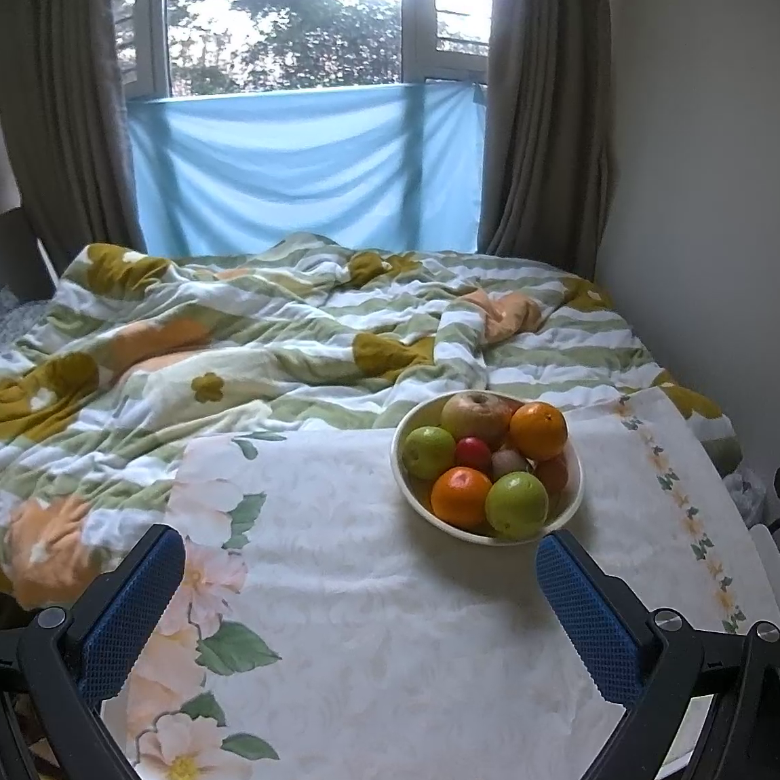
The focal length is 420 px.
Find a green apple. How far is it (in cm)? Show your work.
Pixel: (428, 452)
Edges: (427, 426), (429, 481)
Span in the image = sqrt((429 - 427)^2 + (481 - 426)^2) = 55 px
True span: about 5.2 cm
Depth = focal length * true span / span in the image = 420 * 5.2 / 55 = 39.7 cm
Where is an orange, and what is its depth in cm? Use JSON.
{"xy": [537, 429], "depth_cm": 37.0}
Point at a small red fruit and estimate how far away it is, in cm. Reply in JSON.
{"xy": [474, 452], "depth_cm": 37.3}
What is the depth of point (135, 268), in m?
0.93
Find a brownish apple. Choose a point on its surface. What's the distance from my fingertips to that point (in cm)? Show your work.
Where the fingertips would meet: pixel (362, 519), depth: about 13.1 cm
Brownish apple: pixel (476, 412), depth: about 39.5 cm
Forward = object depth - fingertip depth = 39.5 - 13.1 = 26.4 cm
Right of the fingertips: about 11.0 cm
Down from the fingertips: about -3.3 cm
Total distance = sqrt(forward^2 + right^2 + down^2) = sqrt(26.4^2 + 11.0^2 + (-3.3)^2) = 28.8 cm
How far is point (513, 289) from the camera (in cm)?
113.6
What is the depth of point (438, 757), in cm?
22.2
